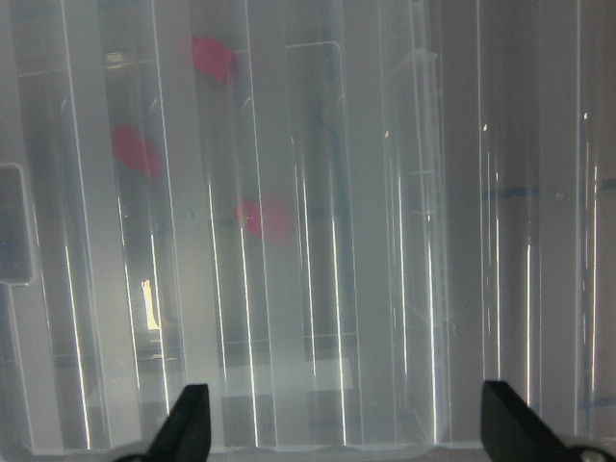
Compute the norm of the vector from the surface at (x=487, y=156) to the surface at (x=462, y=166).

2.8 centimetres

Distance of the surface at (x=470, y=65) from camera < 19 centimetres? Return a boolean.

false

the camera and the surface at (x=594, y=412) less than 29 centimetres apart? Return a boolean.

false

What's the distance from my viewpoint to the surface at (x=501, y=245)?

47.2 centimetres

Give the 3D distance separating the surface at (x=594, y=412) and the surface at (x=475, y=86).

38.0 centimetres

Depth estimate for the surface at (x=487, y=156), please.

46.3 centimetres

